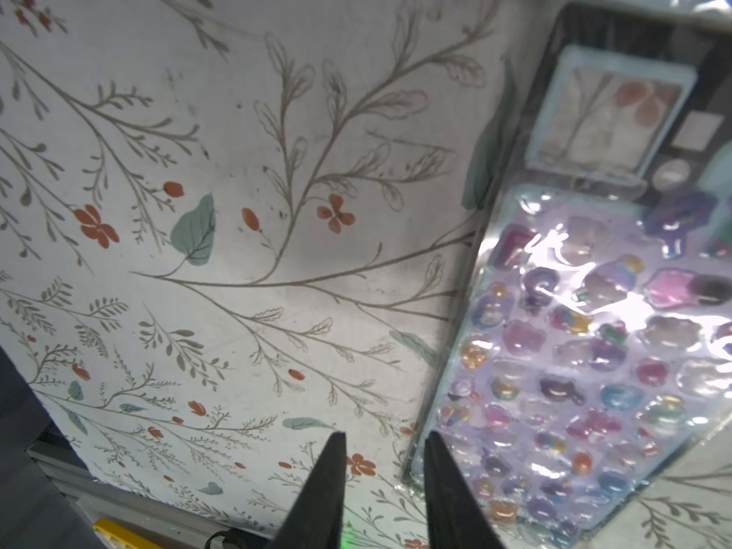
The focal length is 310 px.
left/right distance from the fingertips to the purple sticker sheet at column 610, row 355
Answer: 3.0 in right
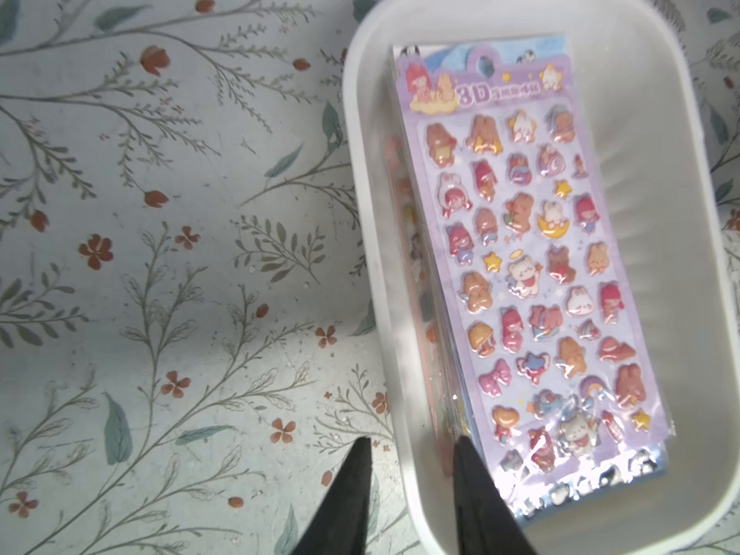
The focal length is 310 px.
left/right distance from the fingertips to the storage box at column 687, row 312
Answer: 5.5 in right
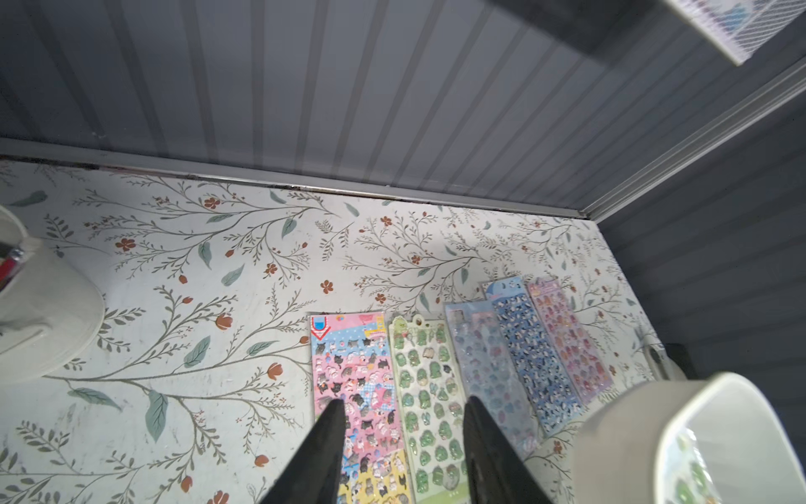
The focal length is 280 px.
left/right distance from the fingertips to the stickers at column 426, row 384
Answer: 1.2 in right
